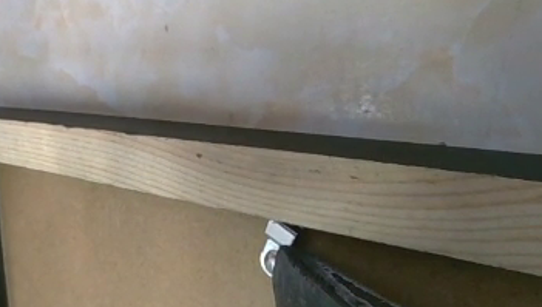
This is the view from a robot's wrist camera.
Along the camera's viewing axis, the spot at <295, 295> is 14 centimeters out.
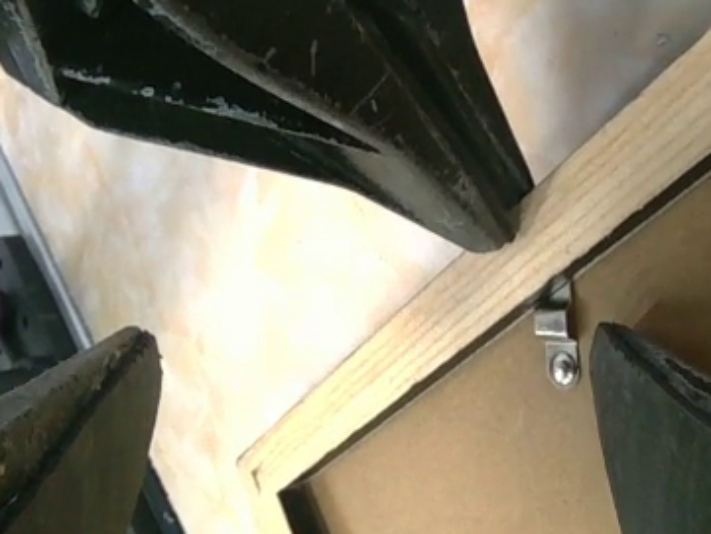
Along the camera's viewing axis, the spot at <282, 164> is 15 centimeters out.
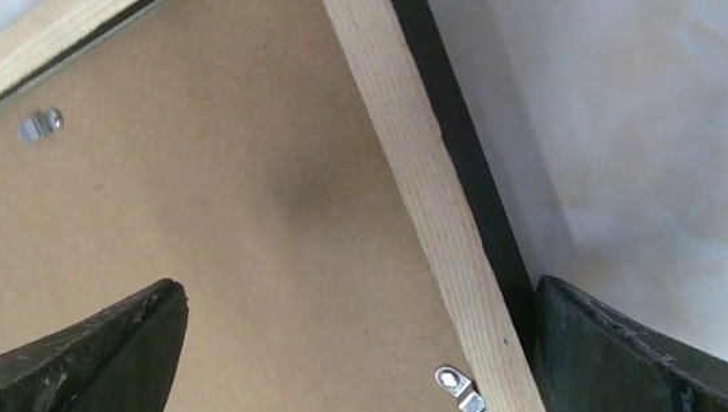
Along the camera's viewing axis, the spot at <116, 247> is 22 centimeters out.
